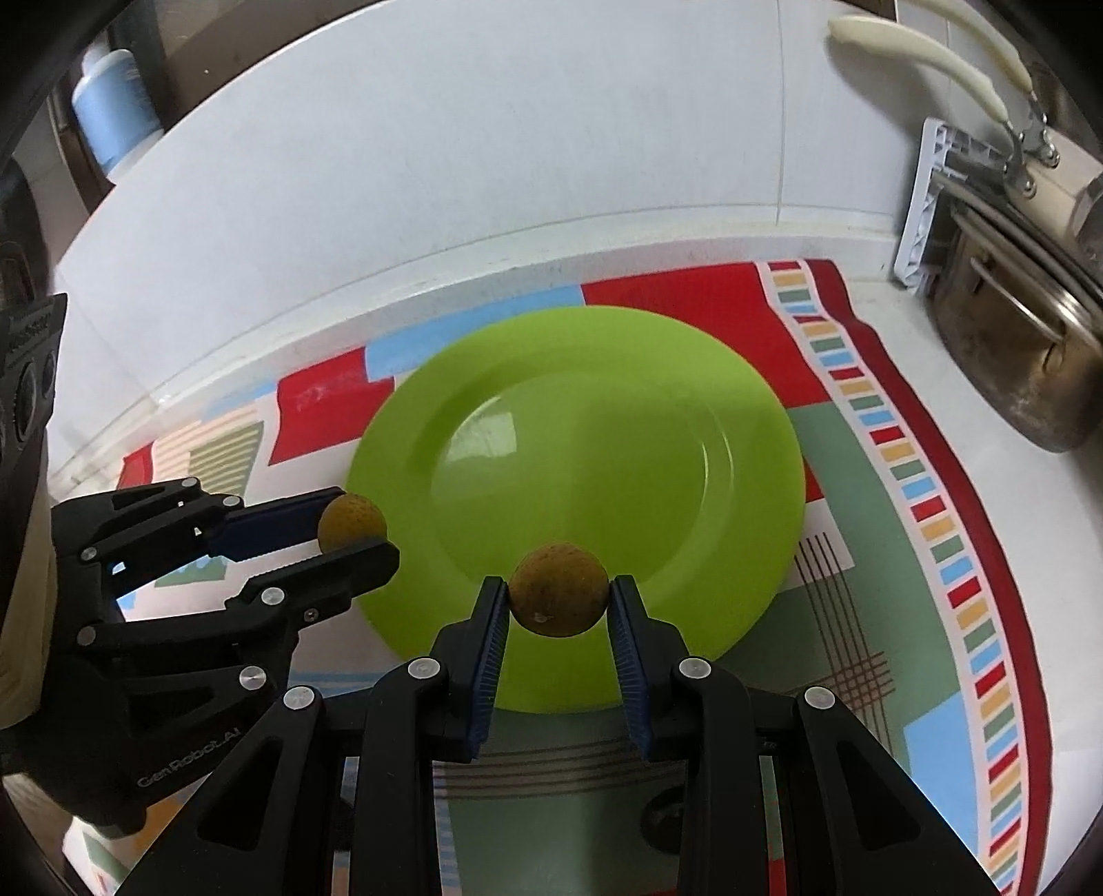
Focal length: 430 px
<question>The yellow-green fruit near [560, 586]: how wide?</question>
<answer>About 1.1 inches</answer>
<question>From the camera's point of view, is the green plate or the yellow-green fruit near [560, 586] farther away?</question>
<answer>The green plate</answer>
